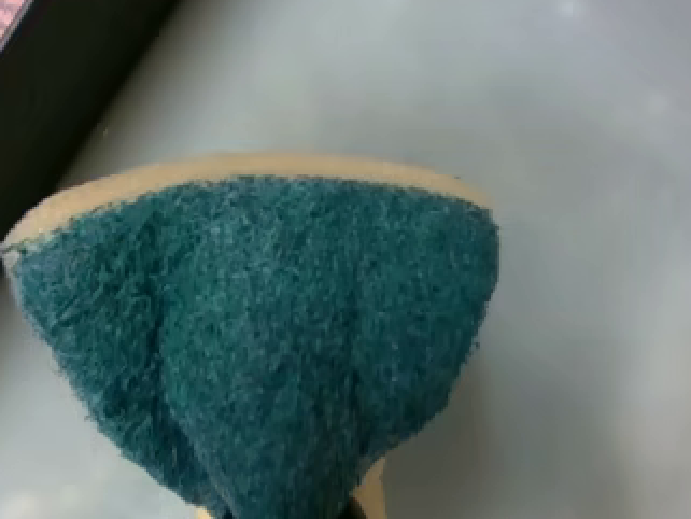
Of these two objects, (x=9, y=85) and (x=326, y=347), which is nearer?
(x=326, y=347)

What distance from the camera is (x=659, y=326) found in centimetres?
15.6

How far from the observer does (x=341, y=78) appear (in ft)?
0.483

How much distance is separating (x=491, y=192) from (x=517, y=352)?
0.113ft

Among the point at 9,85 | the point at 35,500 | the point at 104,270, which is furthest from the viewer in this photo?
the point at 35,500

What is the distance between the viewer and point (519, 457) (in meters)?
0.153

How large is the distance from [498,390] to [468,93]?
0.208 feet

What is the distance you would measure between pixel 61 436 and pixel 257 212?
0.089m

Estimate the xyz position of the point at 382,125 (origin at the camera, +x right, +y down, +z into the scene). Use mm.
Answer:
(7, -28, 148)

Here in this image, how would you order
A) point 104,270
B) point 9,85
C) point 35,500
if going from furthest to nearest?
point 35,500
point 9,85
point 104,270

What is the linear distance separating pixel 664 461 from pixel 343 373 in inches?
4.25

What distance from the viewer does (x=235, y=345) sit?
0.077 m

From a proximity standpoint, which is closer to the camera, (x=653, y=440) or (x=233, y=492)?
(x=233, y=492)

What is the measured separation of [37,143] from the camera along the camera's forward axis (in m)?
0.123

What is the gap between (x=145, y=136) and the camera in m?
0.142

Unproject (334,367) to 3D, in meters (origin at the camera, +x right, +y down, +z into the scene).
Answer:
(-0.001, 0.012, 0.080)

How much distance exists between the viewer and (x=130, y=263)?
7.7cm

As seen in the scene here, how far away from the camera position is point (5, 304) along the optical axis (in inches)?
5.42

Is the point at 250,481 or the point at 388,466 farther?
the point at 388,466

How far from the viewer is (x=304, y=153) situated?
14.4cm

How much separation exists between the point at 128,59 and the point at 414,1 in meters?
0.060

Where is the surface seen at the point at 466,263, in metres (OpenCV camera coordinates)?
(0.014, 0.001, 0.084)
